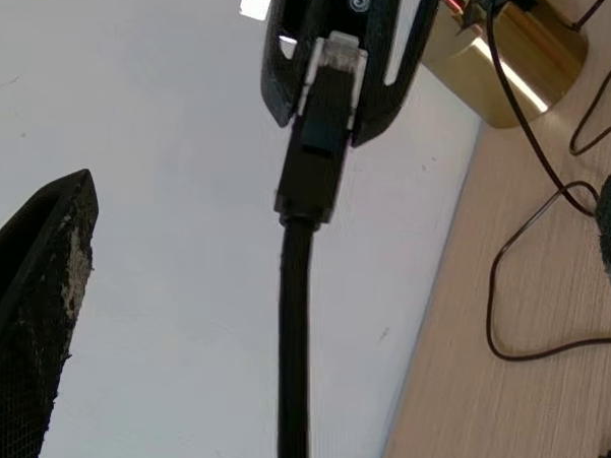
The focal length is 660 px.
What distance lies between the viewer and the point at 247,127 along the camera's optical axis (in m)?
0.527

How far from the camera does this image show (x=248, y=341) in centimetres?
48.4

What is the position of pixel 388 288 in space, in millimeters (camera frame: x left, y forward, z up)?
(-70, 565, -51)

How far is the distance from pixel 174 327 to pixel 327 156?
0.347 metres

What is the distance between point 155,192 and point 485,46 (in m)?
0.308

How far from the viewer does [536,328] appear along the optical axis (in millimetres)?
468

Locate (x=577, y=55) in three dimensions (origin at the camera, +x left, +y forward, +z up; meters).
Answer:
(-0.244, 0.597, 0.156)

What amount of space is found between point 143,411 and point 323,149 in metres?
0.345

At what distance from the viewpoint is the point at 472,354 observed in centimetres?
50.2

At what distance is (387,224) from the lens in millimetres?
583

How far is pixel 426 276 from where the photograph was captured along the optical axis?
592 millimetres

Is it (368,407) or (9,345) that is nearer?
(9,345)

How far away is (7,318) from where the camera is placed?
8.5cm

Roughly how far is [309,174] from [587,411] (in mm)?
342

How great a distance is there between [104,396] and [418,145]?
36.5 cm

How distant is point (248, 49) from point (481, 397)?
1.072 feet

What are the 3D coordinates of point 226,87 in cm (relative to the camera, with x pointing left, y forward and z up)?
(6.3, 52.4, 11.2)

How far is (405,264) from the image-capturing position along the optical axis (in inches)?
22.91

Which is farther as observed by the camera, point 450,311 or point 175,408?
point 450,311

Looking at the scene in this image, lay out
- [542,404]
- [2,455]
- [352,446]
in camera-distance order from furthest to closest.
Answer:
[352,446] > [542,404] > [2,455]

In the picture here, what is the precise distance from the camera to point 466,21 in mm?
582

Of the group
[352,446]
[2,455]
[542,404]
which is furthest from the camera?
[352,446]

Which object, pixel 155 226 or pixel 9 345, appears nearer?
pixel 9 345
